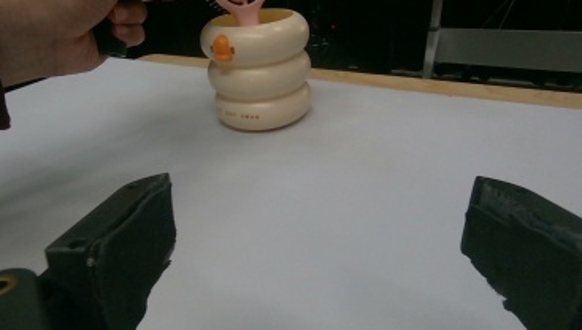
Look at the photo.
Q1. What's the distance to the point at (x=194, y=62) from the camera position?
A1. The depth is 0.620 m.

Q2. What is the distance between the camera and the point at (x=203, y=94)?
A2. Estimated at 0.446 m.

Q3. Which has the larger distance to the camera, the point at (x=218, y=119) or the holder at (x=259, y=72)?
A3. I think the point at (x=218, y=119).

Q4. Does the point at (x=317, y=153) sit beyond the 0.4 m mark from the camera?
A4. No

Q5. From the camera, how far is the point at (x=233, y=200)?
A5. I'd estimate 0.255 m.

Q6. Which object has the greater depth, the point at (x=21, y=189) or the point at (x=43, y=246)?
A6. That would be the point at (x=21, y=189).

